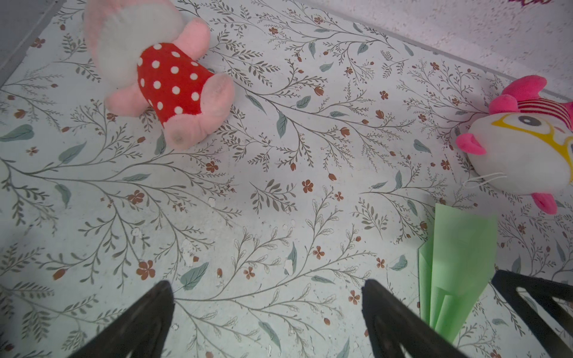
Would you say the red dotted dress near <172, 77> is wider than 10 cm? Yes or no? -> No.
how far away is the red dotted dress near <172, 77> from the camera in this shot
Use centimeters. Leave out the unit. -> 20.6
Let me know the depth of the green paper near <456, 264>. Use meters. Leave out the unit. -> 0.253
